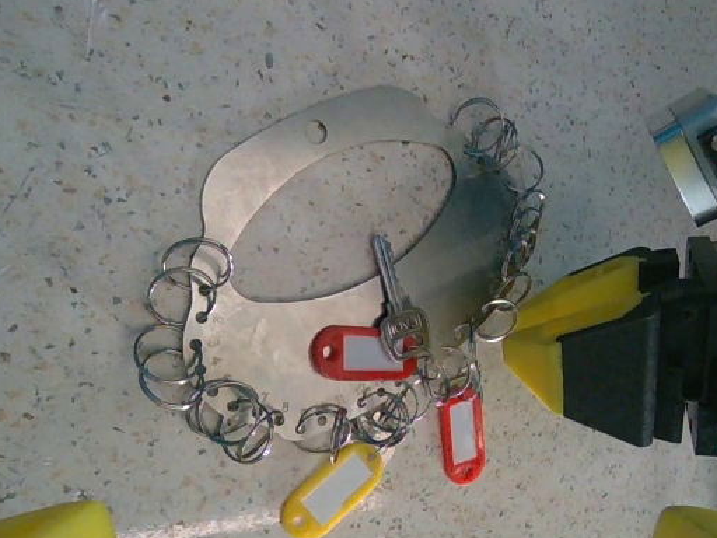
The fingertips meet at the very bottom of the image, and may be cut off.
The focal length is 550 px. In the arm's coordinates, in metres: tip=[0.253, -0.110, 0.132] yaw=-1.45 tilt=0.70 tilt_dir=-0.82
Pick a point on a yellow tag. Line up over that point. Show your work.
Yellow tag: pixel (333, 489)
Spot straight below the gripper: (192, 403)
Error right in the picture ≈ 0.056 m
Error up in the picture ≈ -0.043 m
Picture right, in the arm's axes = (cos(yaw), sin(yaw)) = (cos(-1.45), sin(-1.45)) = (0.121, -0.993)
Picture up, in the arm's axes = (-sin(yaw), cos(yaw)) = (0.993, 0.121)
Move = error right × picture right + error up × picture up = 0.056 × (0.121, -0.993) + (-0.043) × (0.993, 0.121) = (-0.036, -0.061) m
Target = tip + move = (0.253, -0.110) + (-0.036, -0.061) = (0.217, -0.171) m
Distance to move = √((-0.036)² + (-0.061)²) = 0.071 m
Lined up already (within 0.02 m)? 0.071 ≥ 0.02, so no
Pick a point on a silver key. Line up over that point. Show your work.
Silver key: pixel (404, 325)
Spot straight below the gripper: (192, 403)
Error right in the picture ≈ 0.089 m
Error up in the picture ≈ 0.025 m
Picture right, in the arm's axes = (cos(yaw), sin(yaw)) = (cos(-1.45), sin(-1.45)) = (0.121, -0.993)
Picture up, in the arm's axes = (-sin(yaw), cos(yaw)) = (0.993, 0.121)
Move = error right × picture right + error up × picture up = 0.089 × (0.121, -0.993) + 0.025 × (0.993, 0.121) = (0.036, -0.085) m
Target = tip + move = (0.253, -0.110) + (0.036, -0.085) = (0.289, -0.195) m
Distance to move = √(0.036² + (-0.085)²) = 0.092 m
Lined up already (within 0.02 m)? 0.092 ≥ 0.02, so no
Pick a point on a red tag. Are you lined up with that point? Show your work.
Red tag: pixel (357, 353)
Spot straight below the gripper: (192, 403)
Error right in the picture ≈ 0.064 m
Error up in the picture ≈ 0.014 m
Picture right, in the arm's axes = (cos(yaw), sin(yaw)) = (cos(-1.45), sin(-1.45)) = (0.121, -0.993)
Picture up, in the arm's axes = (-sin(yaw), cos(yaw)) = (0.993, 0.121)
Move = error right × picture right + error up × picture up = 0.064 × (0.121, -0.993) + 0.014 × (0.993, 0.121) = (0.022, -0.062) m
Target = tip + move = (0.253, -0.110) + (0.022, -0.062) = (0.275, -0.172) m
Distance to move = √(0.022² + (-0.062)²) = 0.066 m
Lined up (within 0.02 m)? 0.066 ≥ 0.02, so no
